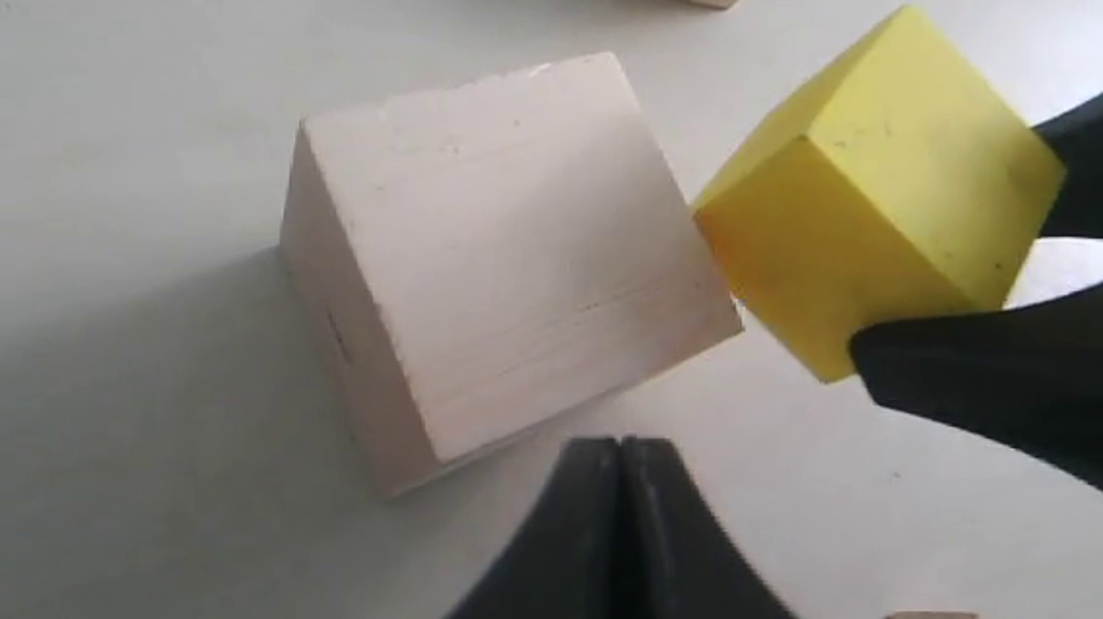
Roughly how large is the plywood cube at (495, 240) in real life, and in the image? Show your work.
True span ~ 10.1 cm
Opposite edges: (314, 324), (665, 163)
Span in the image = sqrt((665 - 314)**2 + (324 - 163)**2) = 386 px
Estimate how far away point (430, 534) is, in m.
0.26
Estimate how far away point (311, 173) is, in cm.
20.8
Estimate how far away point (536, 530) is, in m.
0.09
